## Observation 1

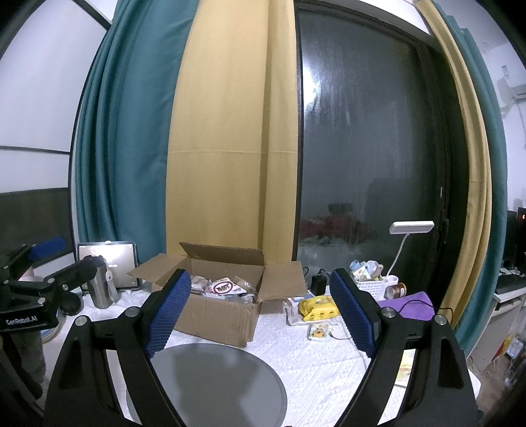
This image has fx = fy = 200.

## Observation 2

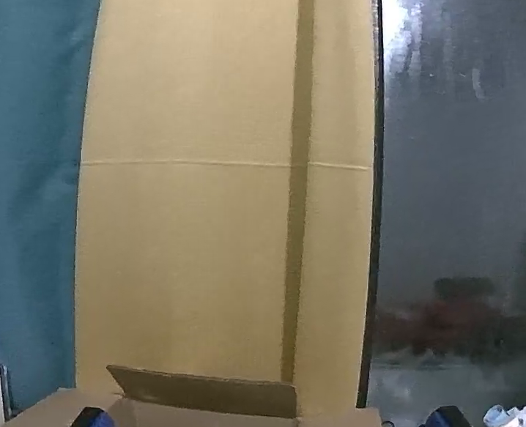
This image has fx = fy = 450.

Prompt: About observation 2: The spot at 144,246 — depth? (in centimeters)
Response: Measured from the camera, the spot at 144,246 is 61.4 cm away.

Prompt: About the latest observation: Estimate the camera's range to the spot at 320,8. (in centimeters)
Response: The spot at 320,8 sits 55.1 cm from the camera.

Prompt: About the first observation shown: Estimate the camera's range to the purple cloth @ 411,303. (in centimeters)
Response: The estimated depth of the purple cloth @ 411,303 from the camera is 43.2 cm.

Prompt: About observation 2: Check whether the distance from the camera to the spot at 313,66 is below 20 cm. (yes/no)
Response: No

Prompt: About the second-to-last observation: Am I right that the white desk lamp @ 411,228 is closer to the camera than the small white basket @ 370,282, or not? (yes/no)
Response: Yes

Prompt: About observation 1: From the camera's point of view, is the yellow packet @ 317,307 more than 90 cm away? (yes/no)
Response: No

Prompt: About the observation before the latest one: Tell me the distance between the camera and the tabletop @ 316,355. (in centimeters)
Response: The z-distance from the camera to the tabletop @ 316,355 is 38.2 cm.

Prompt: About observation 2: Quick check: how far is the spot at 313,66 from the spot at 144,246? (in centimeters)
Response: The vector from the spot at 313,66 to the spot at 144,246 has a length of 32.8 cm.

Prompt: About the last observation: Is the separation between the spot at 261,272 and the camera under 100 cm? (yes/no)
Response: Yes

